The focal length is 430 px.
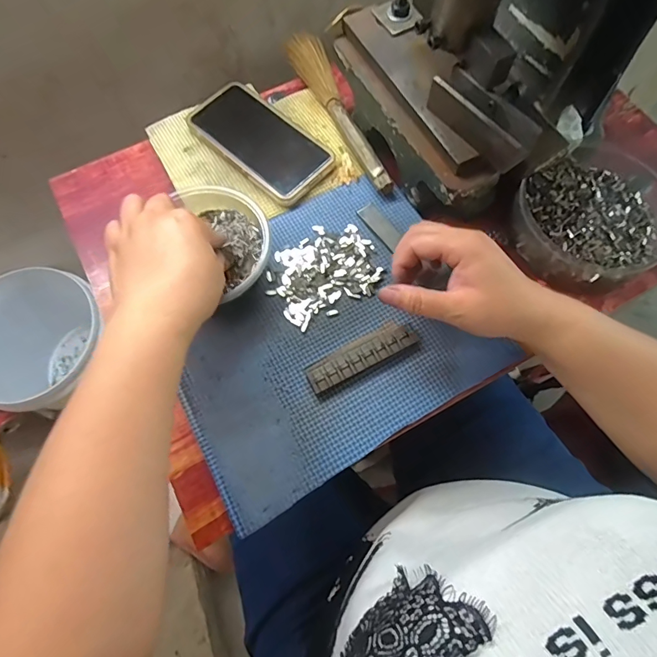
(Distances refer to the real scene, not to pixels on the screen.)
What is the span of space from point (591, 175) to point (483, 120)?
0.164 metres

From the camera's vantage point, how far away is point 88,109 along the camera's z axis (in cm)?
58.3

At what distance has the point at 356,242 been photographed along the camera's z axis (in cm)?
40.1

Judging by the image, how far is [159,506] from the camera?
24.2 centimetres

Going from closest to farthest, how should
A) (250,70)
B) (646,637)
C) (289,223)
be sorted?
(646,637), (289,223), (250,70)

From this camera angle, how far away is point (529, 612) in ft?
0.644

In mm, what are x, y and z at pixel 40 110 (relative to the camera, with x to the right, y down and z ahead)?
(-382, -289, 565)

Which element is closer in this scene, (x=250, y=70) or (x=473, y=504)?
(x=473, y=504)

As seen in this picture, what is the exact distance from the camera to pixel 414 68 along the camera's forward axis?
0.374 metres

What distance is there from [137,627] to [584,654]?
0.214 metres

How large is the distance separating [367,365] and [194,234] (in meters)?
0.168

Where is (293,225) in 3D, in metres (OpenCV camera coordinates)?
(-0.034, -0.101, 0.417)

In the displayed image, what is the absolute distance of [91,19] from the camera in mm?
521

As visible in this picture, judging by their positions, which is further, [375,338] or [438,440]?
[438,440]

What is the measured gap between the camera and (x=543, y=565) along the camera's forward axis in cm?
21.4

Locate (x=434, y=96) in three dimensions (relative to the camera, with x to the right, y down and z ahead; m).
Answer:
(0.087, -0.190, 0.349)

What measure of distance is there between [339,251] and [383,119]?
126 mm

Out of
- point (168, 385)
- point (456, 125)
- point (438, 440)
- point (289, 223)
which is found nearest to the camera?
point (168, 385)

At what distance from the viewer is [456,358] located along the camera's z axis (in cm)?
36.9

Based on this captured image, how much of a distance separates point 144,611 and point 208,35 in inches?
25.20

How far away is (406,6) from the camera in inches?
15.40

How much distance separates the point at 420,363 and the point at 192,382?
196 mm

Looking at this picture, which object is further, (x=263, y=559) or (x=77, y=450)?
(x=263, y=559)
